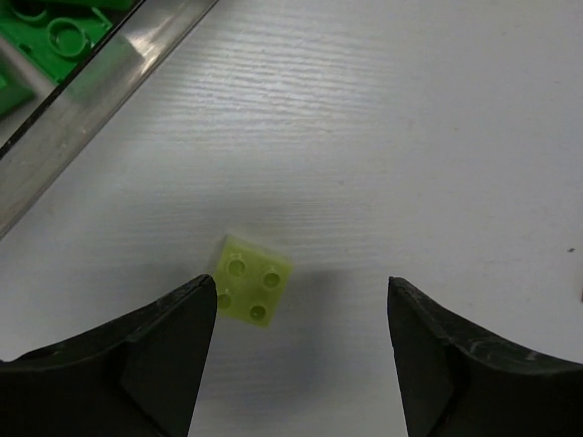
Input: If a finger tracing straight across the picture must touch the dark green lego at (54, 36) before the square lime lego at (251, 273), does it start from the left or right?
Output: Left
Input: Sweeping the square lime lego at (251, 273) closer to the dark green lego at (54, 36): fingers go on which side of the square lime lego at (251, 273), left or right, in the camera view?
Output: Right
